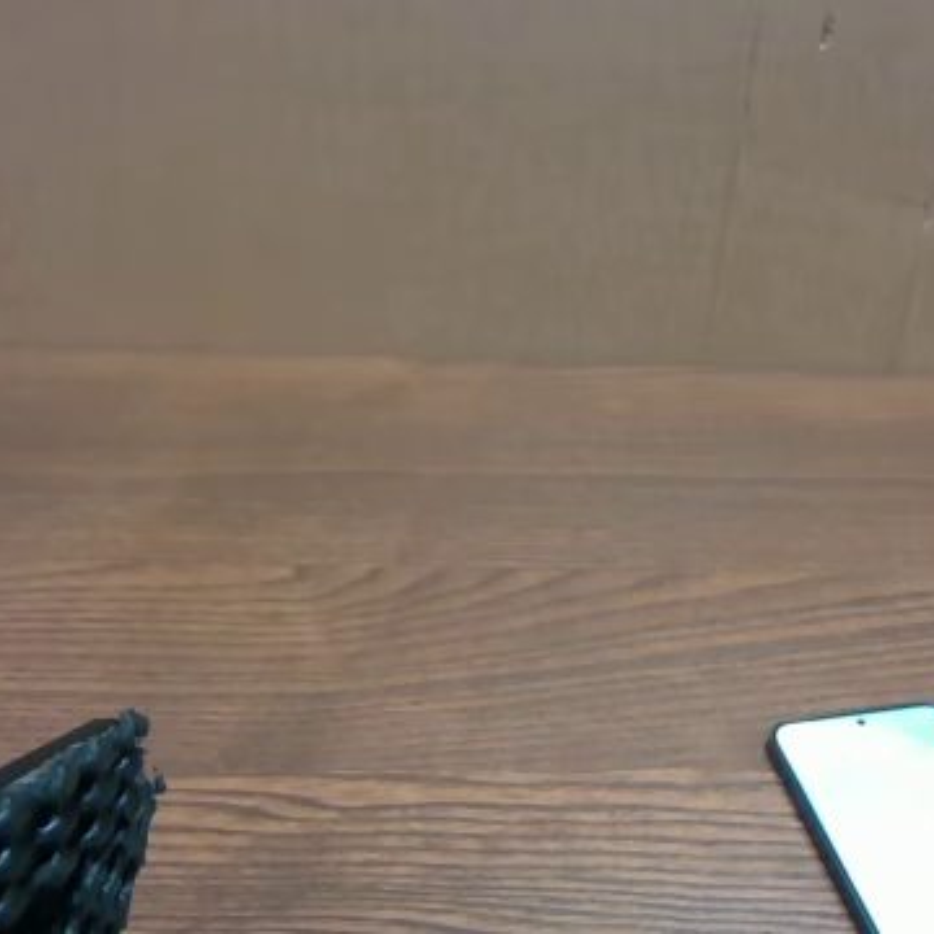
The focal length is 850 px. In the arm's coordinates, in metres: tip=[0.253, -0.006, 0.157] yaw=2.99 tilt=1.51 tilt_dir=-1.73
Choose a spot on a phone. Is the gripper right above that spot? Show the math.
Phone: pixel (893, 782)
Spot straight below the gripper: below the picture
Error right in the picture ≈ 0.134 m
Error up in the picture ≈ 0.139 m
Picture right, in the arm's axes = (cos(yaw), sin(yaw)) = (cos(2.99), sin(2.99)) = (-0.989, 0.151)
Picture up, in the arm's axes = (-sin(yaw), cos(yaw)) = (-0.151, -0.989)
Move = error right × picture right + error up × picture up = 0.134 × (-0.989, 0.151) + 0.139 × (-0.151, -0.989) = (-0.154, -0.117) m
Target = tip + move = (0.253, -0.006) + (-0.154, -0.117) = (0.099, -0.123) m
Length of the move = √((-0.154)² + (-0.117)²) = 0.193 m
Lined up (within 0.02 m)? 0.193 ≥ 0.02, so no
